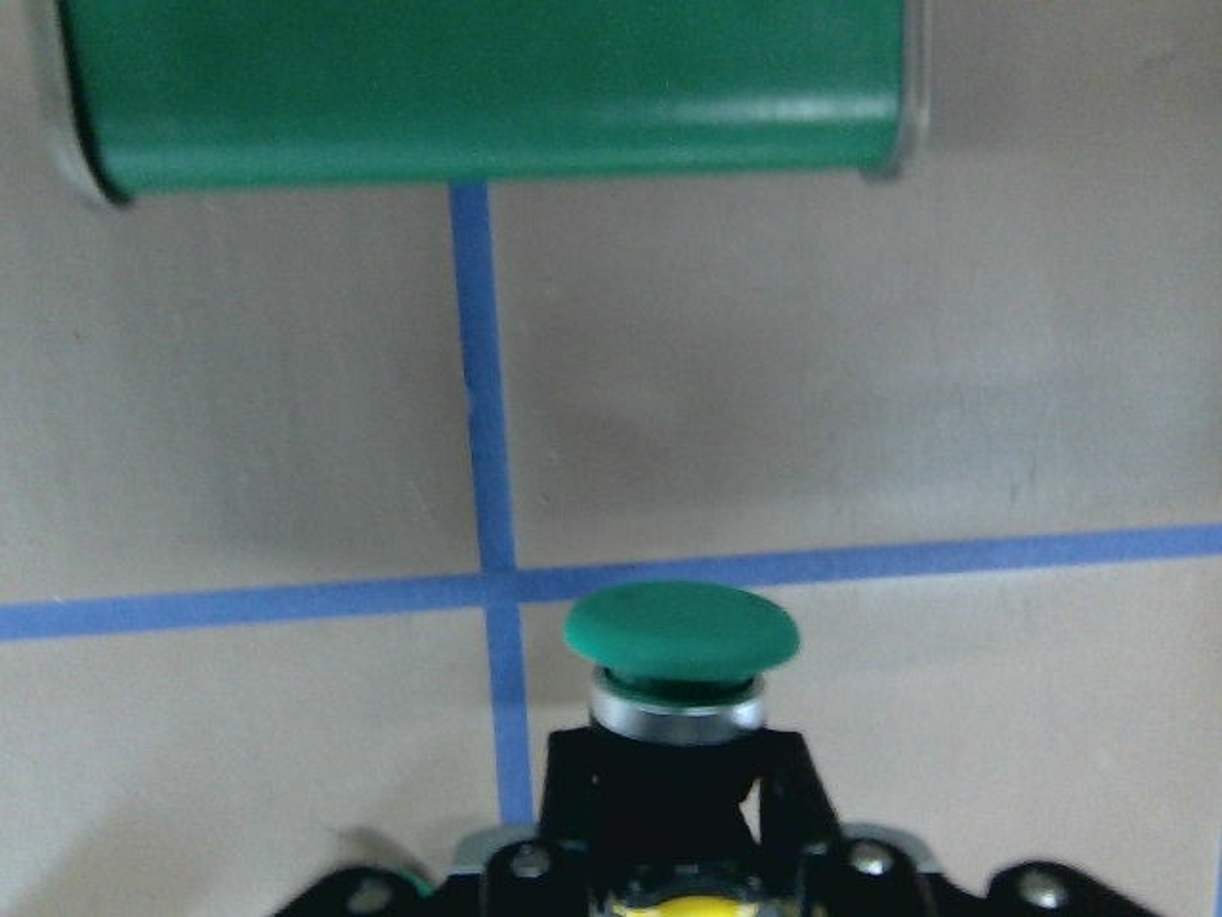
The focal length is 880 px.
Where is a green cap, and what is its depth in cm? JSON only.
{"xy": [655, 631], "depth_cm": 15.8}
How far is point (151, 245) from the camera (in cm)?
22.3
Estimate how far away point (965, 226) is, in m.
0.247
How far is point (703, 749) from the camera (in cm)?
14.5
